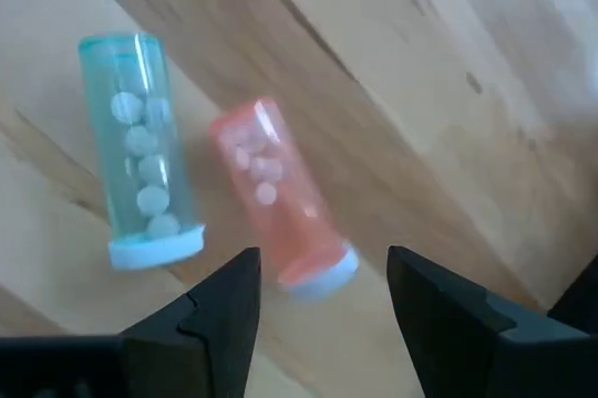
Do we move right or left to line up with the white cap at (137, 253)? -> Left
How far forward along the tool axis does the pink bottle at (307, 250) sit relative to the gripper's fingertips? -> 1.7 centimeters
